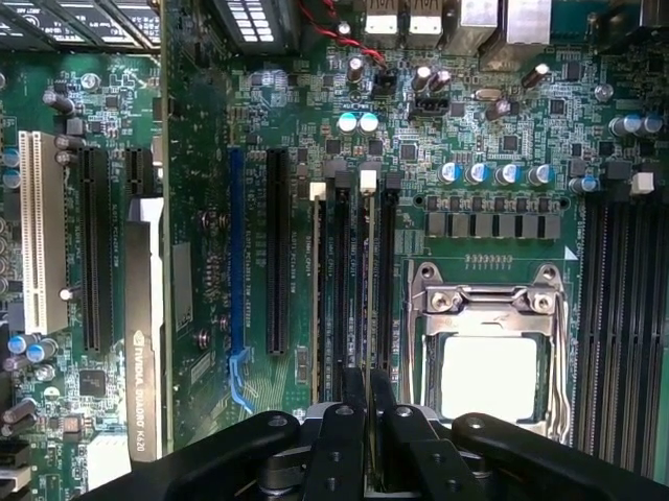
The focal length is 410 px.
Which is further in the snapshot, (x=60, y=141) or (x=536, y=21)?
(x=60, y=141)

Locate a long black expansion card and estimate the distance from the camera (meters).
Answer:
(144, 346), 0.119 meters

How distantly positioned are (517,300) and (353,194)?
0.088 m

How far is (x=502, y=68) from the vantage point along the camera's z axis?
178 mm

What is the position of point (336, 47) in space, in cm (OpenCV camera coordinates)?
(0.1, -9.2, 18.1)

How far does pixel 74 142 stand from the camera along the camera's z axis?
0.176m

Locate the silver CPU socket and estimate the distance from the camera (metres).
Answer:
(490,377), 0.184 metres

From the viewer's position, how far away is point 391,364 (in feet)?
0.618

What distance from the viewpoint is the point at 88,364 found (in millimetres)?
190

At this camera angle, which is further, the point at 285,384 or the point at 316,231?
the point at 285,384

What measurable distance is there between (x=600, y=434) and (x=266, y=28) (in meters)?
0.232

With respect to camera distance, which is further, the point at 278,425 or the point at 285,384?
the point at 285,384

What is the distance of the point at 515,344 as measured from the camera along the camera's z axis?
184mm

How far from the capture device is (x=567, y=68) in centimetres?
18.2

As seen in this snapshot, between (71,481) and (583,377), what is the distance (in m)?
0.246

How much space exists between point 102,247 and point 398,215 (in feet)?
0.435

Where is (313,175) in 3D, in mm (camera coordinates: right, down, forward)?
(-9, -36, 184)

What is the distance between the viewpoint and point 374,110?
18.3cm

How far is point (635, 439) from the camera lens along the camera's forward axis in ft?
0.630
